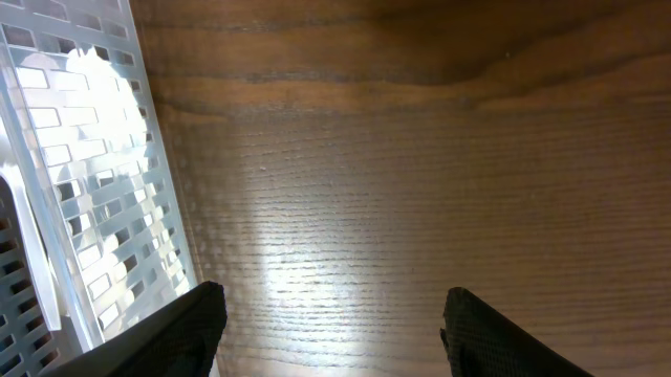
Point (294, 293) sits twenty-two centimetres from the camera.
Depth comparison of point (457, 274) and point (585, 82): the farther is point (457, 274).
Given point (534, 100) and point (377, 291), the farther one from the lens is point (377, 291).
In this image, the depth of point (611, 234) is roughly nineteen centimetres.
